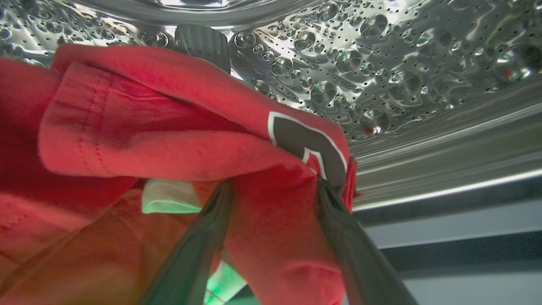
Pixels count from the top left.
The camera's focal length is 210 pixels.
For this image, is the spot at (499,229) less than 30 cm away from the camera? yes
